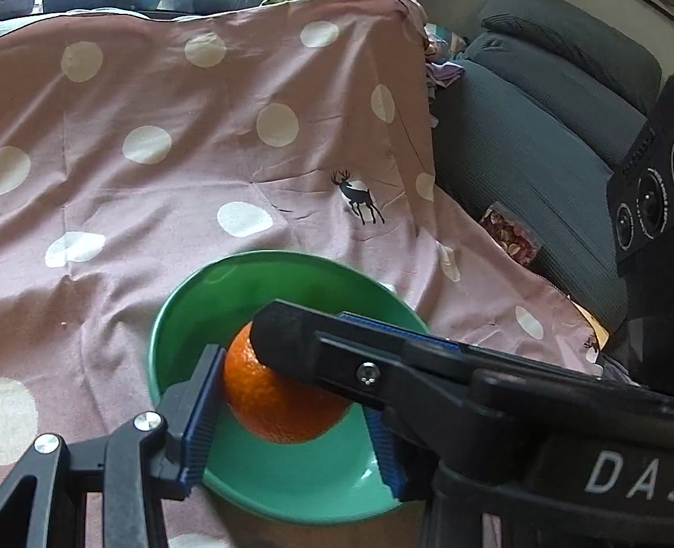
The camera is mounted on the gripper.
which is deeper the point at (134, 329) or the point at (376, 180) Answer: The more distant is the point at (376, 180).
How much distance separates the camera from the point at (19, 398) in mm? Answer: Roughly 168 mm from the viewpoint.
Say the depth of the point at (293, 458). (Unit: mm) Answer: The depth is 232 mm.
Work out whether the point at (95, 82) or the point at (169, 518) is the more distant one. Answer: The point at (95, 82) is more distant.
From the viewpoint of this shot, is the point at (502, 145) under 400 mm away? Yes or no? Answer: No
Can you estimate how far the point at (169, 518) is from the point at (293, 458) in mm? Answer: approx 102 mm
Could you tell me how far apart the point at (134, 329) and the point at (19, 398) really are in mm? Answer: My estimate is 114 mm.
